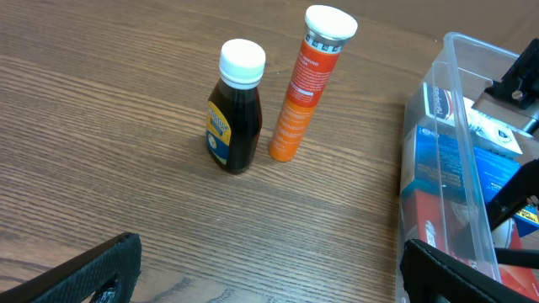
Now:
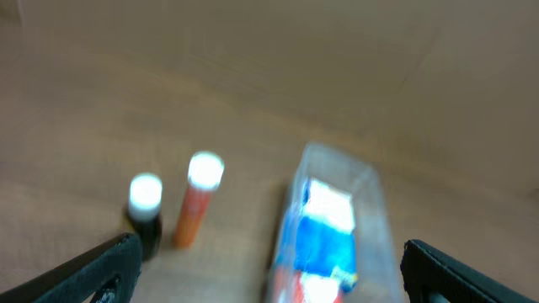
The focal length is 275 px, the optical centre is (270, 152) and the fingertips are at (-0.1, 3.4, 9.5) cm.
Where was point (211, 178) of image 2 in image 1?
[339, 32]
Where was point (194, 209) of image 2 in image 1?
[306, 90]
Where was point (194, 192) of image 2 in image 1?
[313, 54]
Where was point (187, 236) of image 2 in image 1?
[290, 140]
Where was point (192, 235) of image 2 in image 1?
[297, 140]
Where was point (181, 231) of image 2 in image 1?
[281, 137]
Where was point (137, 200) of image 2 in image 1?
[234, 63]
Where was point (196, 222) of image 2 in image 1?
[307, 115]
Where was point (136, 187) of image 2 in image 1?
[231, 50]
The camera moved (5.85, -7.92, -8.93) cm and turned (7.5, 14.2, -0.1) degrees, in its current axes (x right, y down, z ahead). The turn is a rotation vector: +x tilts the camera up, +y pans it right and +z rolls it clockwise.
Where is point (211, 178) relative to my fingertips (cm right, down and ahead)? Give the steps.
Same point in image 1: (339, 32)
Lens distortion: small
Without the rotation = (339, 32) rotated by (-7.5, -14.2, 0.1) degrees = (268, 76)
Disparity in y = 76 − 178 = -102 px
Pixels from centre = 76 − 152 = -76 px
Depth = (focal length × move down − pixels from centre × move ahead) ÷ disparity = (275 × (-7.92) − (-76) × (-8.93)) ÷ (-102) = (-2178 − 678.68) ÷ (-102) = -2856.68 ÷ (-102) = 28.0 cm
Right of the camera = (x − centre x) × depth ÷ focal length = (211 − 270) × 28.0 ÷ 275 = -6.0 cm
Down from the camera = (y − centre y) × depth ÷ focal length = (178 − 152) × 28.0 ÷ 275 = 2.6 cm
From the fingertips = (right, down, depth) − fingertips = (-6.0, 2.6, 28.0) − (-0.1, 3.4, 9.5) = (-5.9, -0.8, 18.5) cm
Between the fingers? no
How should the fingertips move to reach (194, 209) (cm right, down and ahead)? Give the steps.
Same point in image 1: (306, 90)
Lens distortion: small
Without the rotation = (306, 90) rotated by (-7.5, -14.2, 0.1) degrees = (237, 127)
Disparity in y = 127 − 209 = -82 px
Pixels from centre = 127 − 152 = -25 px
Depth = (focal length × move down − pixels from centre × move ahead) ÷ disparity = (275 × (-7.92) − (-25) × (-8.93)) ÷ (-82) = (-2178 − 223.25) ÷ (-82) = -2401.25 ÷ (-82) = 29.3 cm
Right of the camera = (x − centre x) × depth ÷ focal length = (194 − 270) × 29.3 ÷ 275 = -8.1 cm
Down from the camera = (y − centre y) × depth ÷ focal length = (209 − 152) × 29.3 ÷ 275 = 6.1 cm
From the fingertips = (right, down, depth) − fingertips = (-8.1, 6.1, 29.3) − (-0.1, 3.4, 9.5) = (-8.0, 2.7, 19.8) cm
Between the fingers? no
